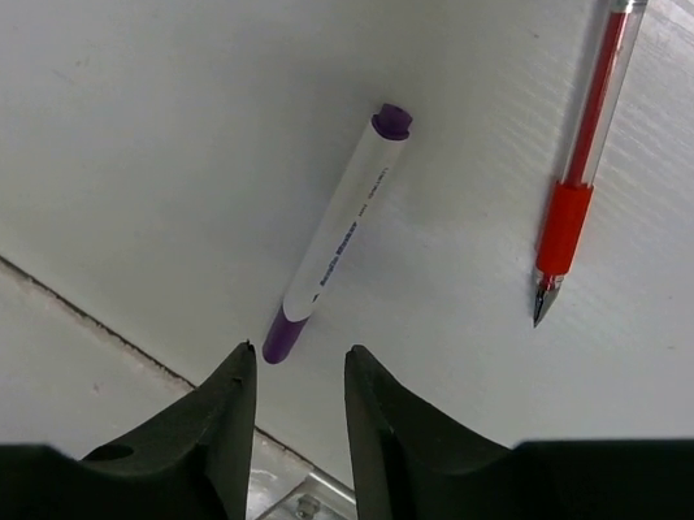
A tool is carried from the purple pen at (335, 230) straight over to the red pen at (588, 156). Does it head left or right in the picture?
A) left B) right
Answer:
B
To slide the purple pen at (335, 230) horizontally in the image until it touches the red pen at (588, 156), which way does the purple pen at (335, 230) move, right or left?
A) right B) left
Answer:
A
